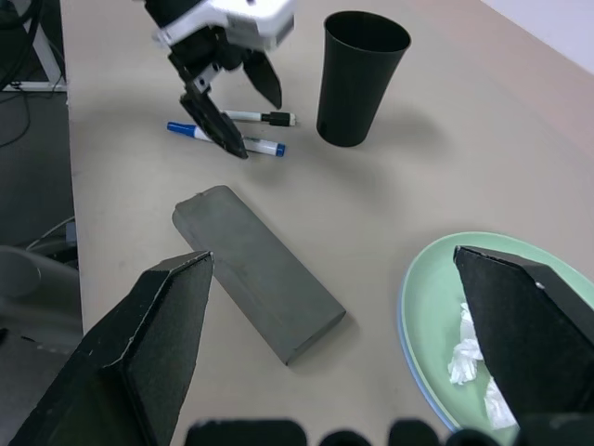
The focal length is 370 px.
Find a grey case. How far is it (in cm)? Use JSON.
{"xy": [285, 302], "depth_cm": 26.1}
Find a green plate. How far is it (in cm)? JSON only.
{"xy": [432, 293], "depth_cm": 28.8}
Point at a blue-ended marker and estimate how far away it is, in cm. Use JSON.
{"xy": [261, 146], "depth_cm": 38.0}
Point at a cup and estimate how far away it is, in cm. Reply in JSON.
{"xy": [364, 36], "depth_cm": 37.2}
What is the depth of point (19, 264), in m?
0.378
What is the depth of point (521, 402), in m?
0.074
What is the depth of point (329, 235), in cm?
32.6
